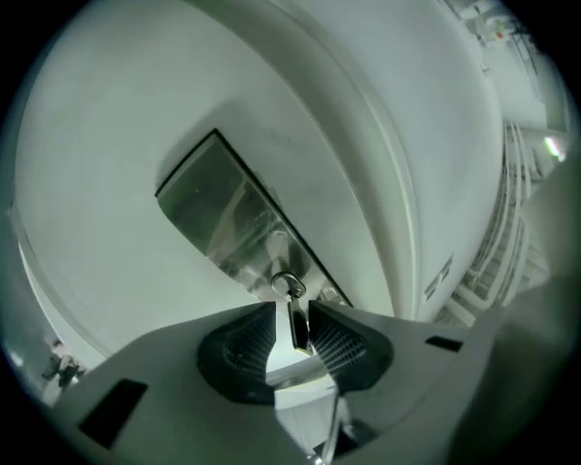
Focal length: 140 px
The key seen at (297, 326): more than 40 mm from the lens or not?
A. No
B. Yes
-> B
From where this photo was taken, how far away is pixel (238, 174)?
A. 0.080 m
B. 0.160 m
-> A
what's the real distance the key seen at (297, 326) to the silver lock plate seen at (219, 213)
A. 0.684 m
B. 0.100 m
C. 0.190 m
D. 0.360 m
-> B
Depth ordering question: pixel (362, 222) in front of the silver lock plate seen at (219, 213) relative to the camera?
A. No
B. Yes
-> A
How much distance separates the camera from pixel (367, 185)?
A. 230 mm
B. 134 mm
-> B
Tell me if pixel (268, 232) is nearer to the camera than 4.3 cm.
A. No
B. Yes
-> A
